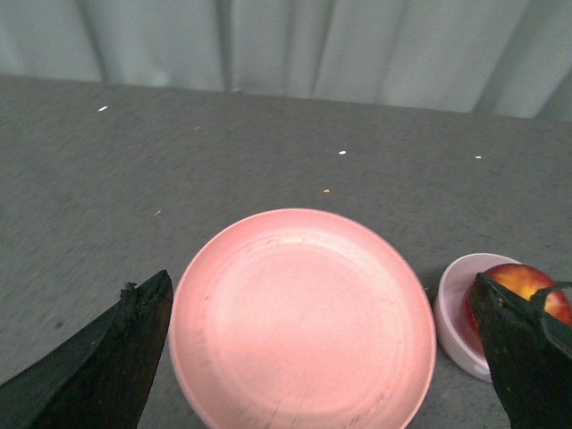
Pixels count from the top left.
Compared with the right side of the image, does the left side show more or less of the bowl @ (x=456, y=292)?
Less.
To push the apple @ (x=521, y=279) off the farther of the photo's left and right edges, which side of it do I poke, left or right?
Right.
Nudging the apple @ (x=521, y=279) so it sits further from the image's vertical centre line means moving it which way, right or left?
Right.
